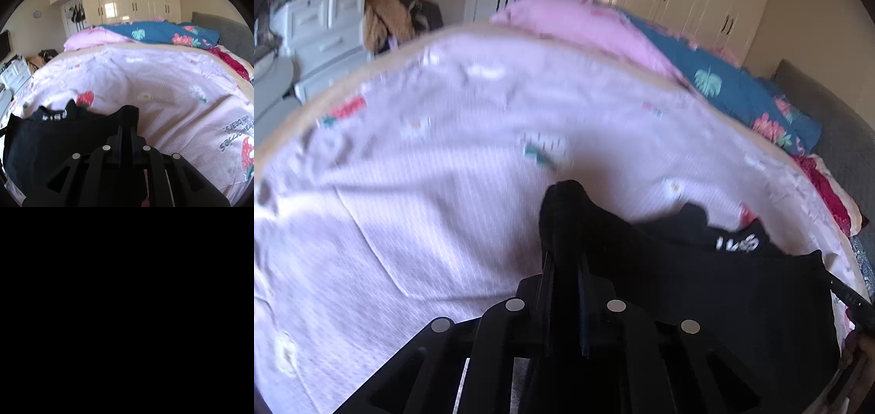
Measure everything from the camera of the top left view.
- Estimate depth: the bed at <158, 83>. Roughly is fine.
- 10 inches
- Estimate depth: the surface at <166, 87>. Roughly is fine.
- 9 inches
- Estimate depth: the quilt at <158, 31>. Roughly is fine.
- 23 inches
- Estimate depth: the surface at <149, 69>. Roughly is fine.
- 11 inches
